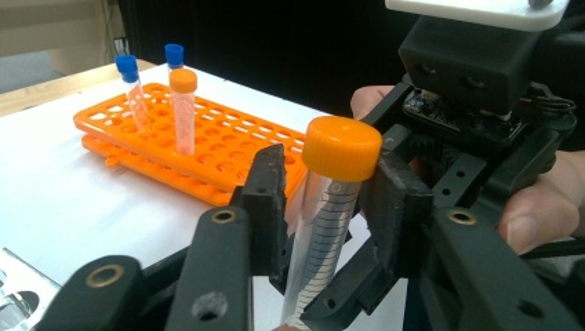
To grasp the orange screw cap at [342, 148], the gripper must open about 21 mm.
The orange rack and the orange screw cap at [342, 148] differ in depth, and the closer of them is the orange screw cap.
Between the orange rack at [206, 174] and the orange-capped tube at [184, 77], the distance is 87 mm.
